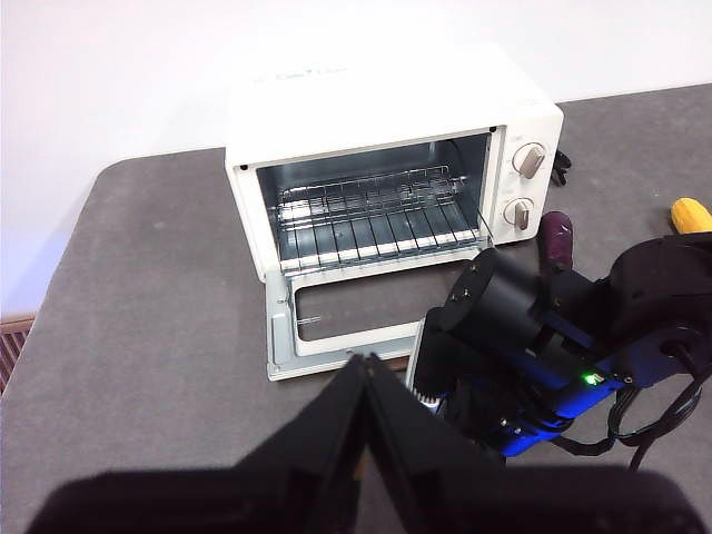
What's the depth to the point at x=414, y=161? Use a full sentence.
The point at x=414, y=161 sits 76.9 cm from the camera.
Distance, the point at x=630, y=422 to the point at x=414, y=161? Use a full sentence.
The actual distance between the point at x=630, y=422 and the point at x=414, y=161 is close to 45.3 cm.
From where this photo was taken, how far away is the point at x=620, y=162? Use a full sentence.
Measured from the camera, the point at x=620, y=162 is 81.2 cm away.
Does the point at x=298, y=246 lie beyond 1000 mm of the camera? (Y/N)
N
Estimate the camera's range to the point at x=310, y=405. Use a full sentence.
The z-distance from the camera to the point at x=310, y=405 is 10.0 cm.
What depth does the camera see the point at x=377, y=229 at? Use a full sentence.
The point at x=377, y=229 has a depth from the camera of 68.4 cm.
